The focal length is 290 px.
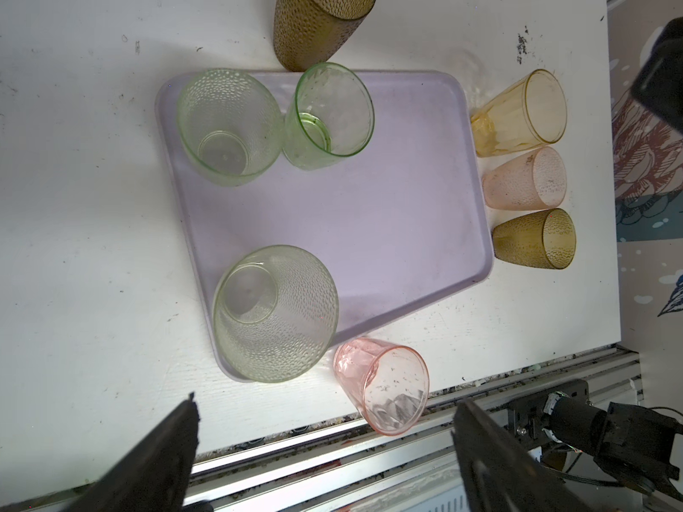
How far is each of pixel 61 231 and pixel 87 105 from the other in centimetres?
9.9

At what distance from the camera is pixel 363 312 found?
336 millimetres

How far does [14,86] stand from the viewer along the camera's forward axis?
7.93 inches

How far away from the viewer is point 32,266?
20.6 cm

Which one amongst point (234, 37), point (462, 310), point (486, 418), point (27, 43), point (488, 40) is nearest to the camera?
point (486, 418)

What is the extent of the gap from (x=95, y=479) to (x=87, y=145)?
25.3 centimetres

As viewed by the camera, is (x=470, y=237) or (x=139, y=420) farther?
(x=470, y=237)

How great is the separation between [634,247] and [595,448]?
43.6cm

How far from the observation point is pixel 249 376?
16.9 centimetres

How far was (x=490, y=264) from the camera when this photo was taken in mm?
423

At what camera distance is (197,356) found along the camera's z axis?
259 mm

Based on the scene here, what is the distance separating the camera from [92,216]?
8.79 inches

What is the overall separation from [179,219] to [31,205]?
0.10 meters

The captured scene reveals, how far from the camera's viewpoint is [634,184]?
63.5 centimetres

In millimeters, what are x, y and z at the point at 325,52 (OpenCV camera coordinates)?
(-16, -178, 265)

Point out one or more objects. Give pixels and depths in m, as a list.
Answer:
- lavender tray (395, 212): 0.359 m

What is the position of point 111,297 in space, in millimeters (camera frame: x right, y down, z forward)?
(-192, 32, 229)

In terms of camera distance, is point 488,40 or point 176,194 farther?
point 488,40
